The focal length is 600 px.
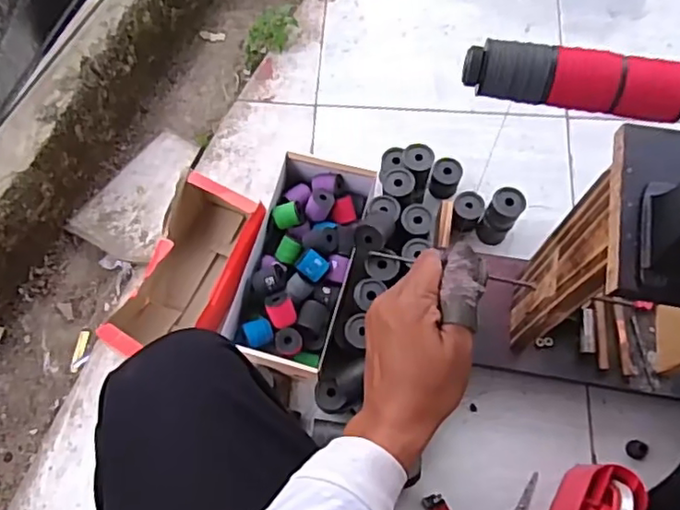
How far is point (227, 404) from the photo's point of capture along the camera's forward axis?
435 millimetres

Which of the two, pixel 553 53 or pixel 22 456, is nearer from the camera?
pixel 553 53

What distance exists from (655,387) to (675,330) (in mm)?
74

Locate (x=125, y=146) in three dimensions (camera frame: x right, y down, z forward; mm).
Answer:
(-364, -184, 996)

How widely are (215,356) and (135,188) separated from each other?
0.574m

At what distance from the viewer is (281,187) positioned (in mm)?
853

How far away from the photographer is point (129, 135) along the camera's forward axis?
3.291ft

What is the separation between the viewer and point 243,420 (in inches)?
17.16

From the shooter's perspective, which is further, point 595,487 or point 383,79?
point 383,79

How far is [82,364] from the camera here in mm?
852

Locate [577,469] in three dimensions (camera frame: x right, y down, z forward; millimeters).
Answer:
(297, 271, 778)

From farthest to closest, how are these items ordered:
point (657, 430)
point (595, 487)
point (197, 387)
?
1. point (657, 430)
2. point (595, 487)
3. point (197, 387)

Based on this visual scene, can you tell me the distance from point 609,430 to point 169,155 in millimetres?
760

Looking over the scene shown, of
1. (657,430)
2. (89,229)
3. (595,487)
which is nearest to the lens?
(595,487)

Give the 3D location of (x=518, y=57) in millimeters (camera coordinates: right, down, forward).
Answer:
(97, -108, 338)

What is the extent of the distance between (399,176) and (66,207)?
1.706ft

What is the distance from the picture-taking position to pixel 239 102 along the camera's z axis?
100.0cm

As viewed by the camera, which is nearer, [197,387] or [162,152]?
[197,387]

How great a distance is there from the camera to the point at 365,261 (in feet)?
2.565

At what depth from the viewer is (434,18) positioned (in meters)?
1.059

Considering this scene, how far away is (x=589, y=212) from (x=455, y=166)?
0.348 metres

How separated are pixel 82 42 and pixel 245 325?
19.75 inches

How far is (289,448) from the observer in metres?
0.445
